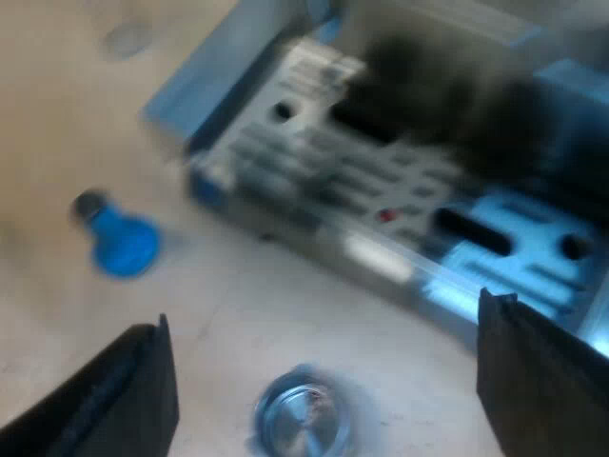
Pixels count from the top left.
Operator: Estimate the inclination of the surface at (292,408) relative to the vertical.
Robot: 75 degrees
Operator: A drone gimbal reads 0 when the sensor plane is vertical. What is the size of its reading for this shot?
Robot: 62 degrees
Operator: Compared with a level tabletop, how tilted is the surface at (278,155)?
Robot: 1 degree
